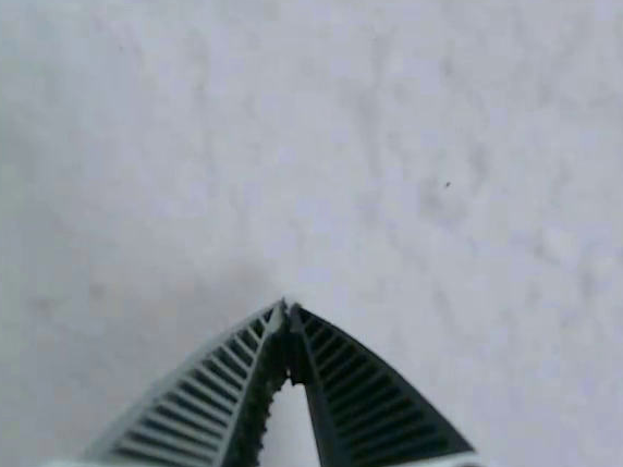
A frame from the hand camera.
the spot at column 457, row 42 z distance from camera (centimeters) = 14
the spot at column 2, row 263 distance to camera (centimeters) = 14
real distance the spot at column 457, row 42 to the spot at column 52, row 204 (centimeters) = 12
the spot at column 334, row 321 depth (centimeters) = 13
